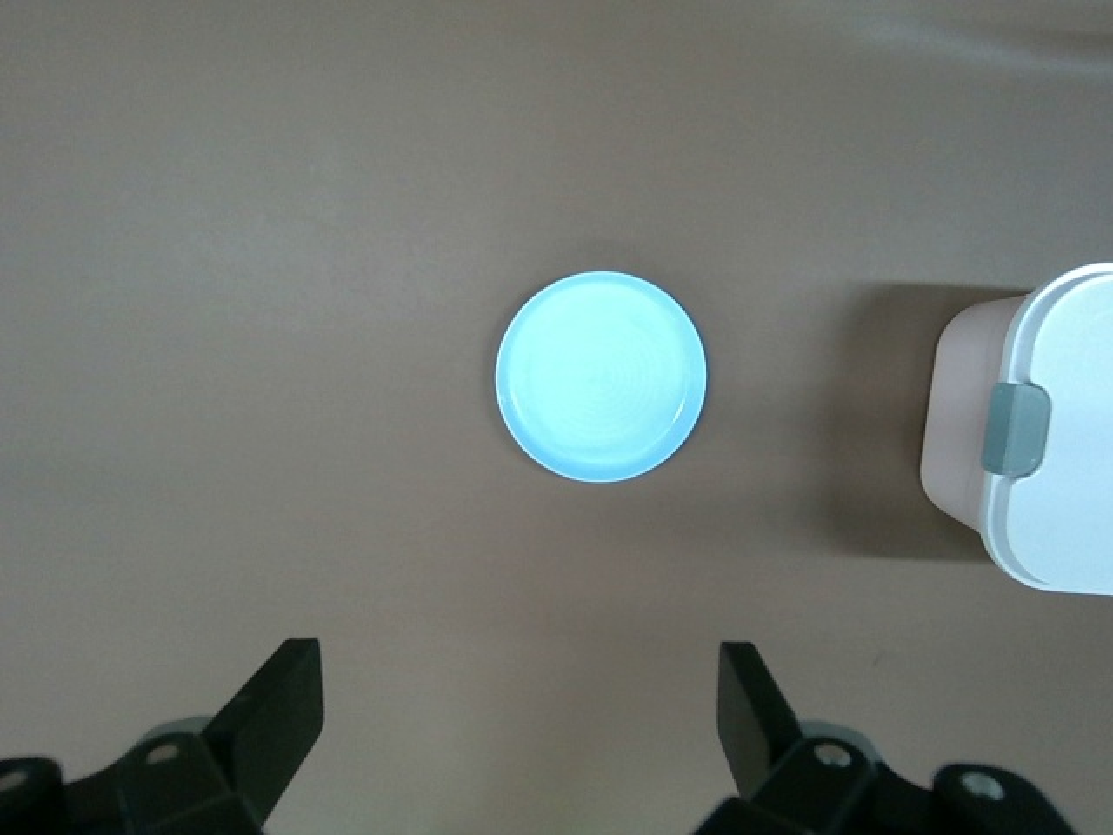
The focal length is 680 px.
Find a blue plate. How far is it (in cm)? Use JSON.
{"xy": [600, 369], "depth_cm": 60.7}
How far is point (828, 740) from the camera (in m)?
0.111
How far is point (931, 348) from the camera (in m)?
0.618
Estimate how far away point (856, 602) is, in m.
0.653
